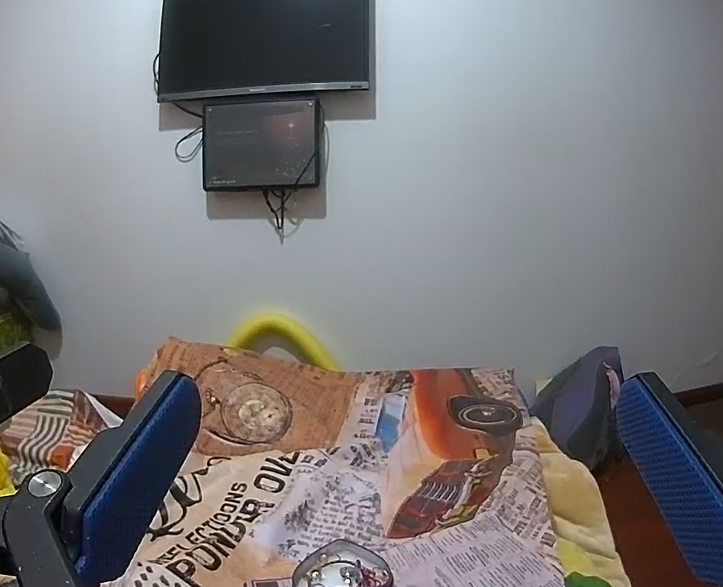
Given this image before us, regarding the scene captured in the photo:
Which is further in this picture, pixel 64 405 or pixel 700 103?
pixel 700 103

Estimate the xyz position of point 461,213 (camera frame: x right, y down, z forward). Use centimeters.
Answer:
(33.0, -26.4, 161.2)

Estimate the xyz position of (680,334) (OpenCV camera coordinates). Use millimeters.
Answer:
(1279, 198, 1716)

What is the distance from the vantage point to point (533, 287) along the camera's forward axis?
5.469 ft

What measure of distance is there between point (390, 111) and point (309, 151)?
0.986 feet

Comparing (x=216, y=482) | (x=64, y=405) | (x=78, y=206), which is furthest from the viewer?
(x=78, y=206)

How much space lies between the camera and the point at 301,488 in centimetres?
60.3

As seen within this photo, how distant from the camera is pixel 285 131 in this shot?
1.495 meters

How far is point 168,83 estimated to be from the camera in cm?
145.7

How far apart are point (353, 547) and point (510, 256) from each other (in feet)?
4.339

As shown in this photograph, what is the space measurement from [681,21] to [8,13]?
2780mm

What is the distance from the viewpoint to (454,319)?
1693mm

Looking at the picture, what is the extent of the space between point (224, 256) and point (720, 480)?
5.518ft

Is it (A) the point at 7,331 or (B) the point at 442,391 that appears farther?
(A) the point at 7,331

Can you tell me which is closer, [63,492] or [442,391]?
[63,492]

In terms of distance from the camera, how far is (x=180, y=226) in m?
1.637

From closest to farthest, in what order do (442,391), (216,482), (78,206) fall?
1. (216,482)
2. (442,391)
3. (78,206)

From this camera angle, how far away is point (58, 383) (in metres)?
1.783

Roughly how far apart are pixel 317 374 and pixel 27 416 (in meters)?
0.796

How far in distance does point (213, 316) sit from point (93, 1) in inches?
50.97

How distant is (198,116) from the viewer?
1.556 metres

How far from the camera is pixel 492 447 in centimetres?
78.5

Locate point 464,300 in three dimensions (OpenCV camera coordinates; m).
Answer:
(0.350, 0.026, 1.678)
